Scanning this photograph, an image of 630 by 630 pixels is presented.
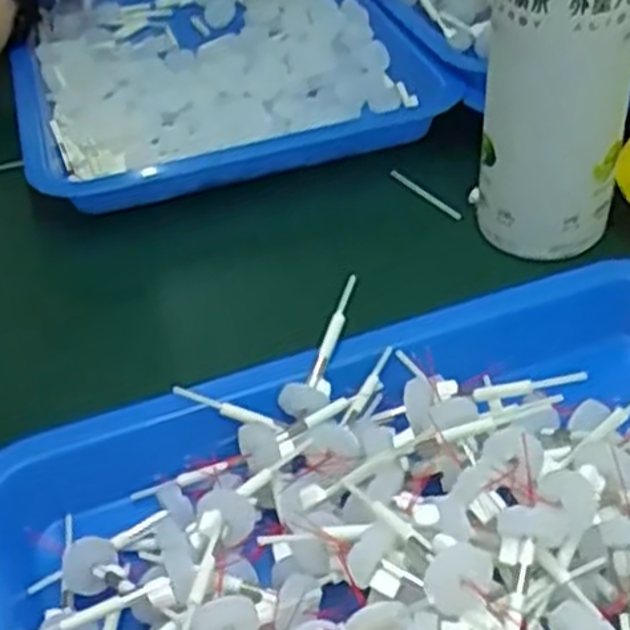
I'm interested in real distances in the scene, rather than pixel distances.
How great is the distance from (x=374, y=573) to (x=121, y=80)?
451mm

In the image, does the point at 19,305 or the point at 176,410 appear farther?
the point at 19,305

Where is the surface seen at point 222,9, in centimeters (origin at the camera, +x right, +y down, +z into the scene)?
(-7.3, -23.9, 74.7)

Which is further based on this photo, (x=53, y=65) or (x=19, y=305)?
(x=53, y=65)

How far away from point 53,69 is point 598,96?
385mm

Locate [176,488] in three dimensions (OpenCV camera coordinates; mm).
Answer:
(-56, 70, 373)

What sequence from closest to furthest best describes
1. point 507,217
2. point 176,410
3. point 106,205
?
point 176,410, point 507,217, point 106,205

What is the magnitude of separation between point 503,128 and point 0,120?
15.16 inches

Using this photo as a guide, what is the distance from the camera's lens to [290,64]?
0.653 metres

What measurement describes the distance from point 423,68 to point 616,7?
22.5 centimetres

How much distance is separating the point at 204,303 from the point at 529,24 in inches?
8.72

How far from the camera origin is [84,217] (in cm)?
53.8

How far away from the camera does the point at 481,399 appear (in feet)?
1.145

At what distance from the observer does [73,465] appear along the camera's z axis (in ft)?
1.224

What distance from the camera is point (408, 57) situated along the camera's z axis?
637mm

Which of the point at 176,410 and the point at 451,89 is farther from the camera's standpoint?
the point at 451,89

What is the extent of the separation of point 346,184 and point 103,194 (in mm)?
138

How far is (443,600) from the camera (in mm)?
271

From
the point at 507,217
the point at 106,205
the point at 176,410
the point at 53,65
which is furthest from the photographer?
the point at 53,65

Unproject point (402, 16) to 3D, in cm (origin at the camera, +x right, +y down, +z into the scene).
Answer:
(6.0, -20.6, 66.1)

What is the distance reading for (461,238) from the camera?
52.2cm

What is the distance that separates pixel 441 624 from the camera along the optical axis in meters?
0.271

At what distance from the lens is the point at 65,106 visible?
0.620 metres
